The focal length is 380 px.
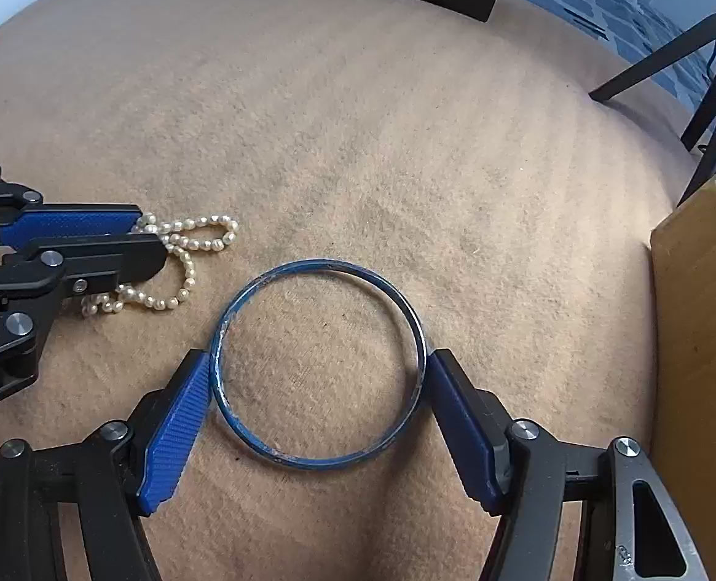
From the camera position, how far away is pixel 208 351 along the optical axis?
0.116 metres

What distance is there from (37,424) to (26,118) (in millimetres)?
185

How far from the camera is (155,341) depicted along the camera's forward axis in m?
0.115

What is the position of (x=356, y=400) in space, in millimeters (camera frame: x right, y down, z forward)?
(0, 35, 118)

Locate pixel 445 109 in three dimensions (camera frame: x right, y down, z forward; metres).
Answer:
(0.049, -0.095, 0.182)

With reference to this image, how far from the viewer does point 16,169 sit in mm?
132

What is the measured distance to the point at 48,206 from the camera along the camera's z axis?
93mm

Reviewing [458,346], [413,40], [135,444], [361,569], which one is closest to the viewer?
[135,444]

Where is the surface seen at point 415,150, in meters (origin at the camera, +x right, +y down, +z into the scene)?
(0.028, -0.064, 0.166)

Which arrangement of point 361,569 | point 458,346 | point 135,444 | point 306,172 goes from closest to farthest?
point 135,444, point 361,569, point 458,346, point 306,172

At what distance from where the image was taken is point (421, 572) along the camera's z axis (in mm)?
97

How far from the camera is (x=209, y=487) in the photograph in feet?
0.327

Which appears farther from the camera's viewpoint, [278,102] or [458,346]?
[278,102]

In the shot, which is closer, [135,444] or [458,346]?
[135,444]

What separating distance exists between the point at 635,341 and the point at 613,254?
0.148 feet

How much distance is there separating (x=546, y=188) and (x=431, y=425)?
12.9cm

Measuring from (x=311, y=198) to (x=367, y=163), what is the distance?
0.104 ft

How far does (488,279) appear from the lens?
0.469 ft

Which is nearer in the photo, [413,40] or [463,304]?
[463,304]

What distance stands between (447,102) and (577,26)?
350 mm

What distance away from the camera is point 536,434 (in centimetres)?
7.8

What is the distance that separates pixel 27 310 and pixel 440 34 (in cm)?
28.3

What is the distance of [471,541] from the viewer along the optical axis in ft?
0.336
